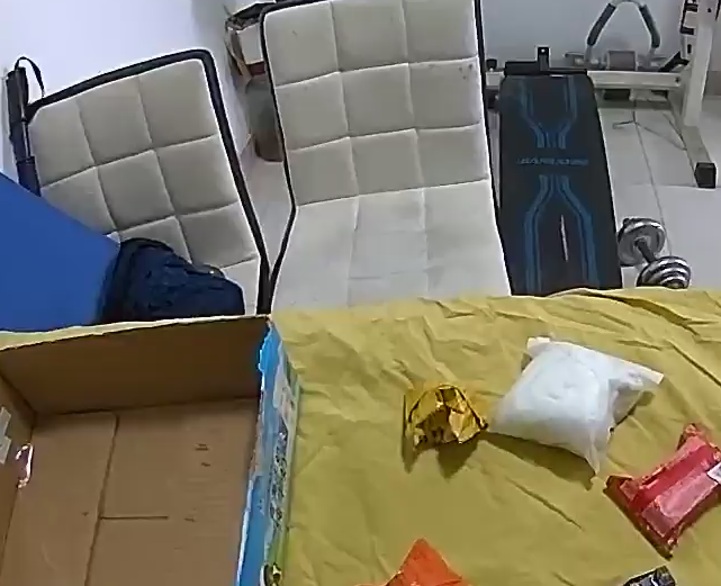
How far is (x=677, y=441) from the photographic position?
55.3 centimetres

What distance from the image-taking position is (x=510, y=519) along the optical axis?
0.540 meters

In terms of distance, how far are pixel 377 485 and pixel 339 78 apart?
88.7 centimetres

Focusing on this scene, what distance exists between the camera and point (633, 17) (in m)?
2.082

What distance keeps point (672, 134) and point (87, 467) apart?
2.107 metres

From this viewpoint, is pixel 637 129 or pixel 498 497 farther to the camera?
pixel 637 129

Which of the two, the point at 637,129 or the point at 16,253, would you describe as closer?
the point at 16,253

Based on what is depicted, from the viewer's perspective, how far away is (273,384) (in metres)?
0.567

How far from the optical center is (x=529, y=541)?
52.2cm

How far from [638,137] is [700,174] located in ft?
0.957

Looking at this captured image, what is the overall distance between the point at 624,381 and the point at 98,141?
1.018 meters

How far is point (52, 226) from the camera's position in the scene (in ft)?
3.691

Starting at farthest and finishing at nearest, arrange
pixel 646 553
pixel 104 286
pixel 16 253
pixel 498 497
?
pixel 104 286 → pixel 16 253 → pixel 498 497 → pixel 646 553

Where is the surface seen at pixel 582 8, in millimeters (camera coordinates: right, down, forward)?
(676, -986, 2120)

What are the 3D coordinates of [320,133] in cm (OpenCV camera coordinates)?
(-8.8, -30.9, 132.6)

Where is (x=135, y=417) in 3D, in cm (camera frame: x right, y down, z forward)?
(-23.8, 11.7, 68.7)

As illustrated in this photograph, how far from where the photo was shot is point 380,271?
1.236 metres

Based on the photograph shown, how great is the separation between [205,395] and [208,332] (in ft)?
0.289

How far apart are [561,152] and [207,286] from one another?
3.466 ft

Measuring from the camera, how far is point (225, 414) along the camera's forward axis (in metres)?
0.664

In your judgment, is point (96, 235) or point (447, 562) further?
point (96, 235)

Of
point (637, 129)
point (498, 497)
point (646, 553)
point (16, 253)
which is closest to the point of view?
point (646, 553)

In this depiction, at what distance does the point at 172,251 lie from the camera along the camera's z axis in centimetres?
130.5
